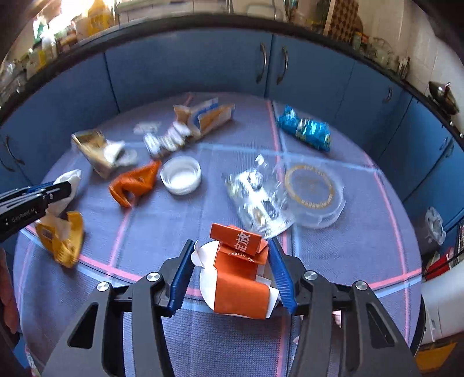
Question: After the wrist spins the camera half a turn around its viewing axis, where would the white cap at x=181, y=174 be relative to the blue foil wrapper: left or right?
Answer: right

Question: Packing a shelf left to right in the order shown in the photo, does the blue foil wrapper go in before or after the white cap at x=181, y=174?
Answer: after

